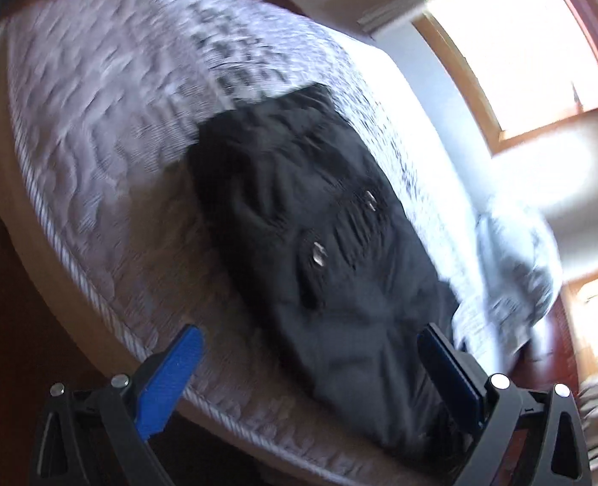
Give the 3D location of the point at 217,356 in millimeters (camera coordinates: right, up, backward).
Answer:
(-49, -67, -140)

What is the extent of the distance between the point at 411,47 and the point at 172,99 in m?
2.156

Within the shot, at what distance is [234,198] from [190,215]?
1.67 inches

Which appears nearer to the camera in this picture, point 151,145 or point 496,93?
point 151,145

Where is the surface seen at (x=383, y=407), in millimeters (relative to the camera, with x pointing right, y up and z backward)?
(69, -135, -177)

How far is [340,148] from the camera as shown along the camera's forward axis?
19.5 centimetres

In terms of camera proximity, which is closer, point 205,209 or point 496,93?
point 205,209

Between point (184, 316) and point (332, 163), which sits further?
point (332, 163)

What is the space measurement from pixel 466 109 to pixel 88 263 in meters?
2.329

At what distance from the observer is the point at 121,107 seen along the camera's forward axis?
0.132 m

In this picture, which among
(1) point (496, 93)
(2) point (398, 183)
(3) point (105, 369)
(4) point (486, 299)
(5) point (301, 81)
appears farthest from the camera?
(1) point (496, 93)

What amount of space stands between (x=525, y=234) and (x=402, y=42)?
64.74 inches

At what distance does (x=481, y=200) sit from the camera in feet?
6.303

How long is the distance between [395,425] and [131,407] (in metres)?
0.215

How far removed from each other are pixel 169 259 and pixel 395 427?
225mm

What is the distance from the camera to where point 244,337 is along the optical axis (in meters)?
0.156

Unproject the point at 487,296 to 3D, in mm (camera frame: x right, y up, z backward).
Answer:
(921, -251, -1015)

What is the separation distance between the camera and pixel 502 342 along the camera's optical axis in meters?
1.027

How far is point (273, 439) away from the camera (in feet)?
0.476

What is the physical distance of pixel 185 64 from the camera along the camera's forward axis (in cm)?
17.7

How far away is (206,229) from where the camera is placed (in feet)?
0.532

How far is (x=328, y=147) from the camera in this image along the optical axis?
18.8 centimetres

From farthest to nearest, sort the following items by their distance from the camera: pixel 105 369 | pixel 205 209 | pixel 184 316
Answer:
pixel 205 209 → pixel 184 316 → pixel 105 369
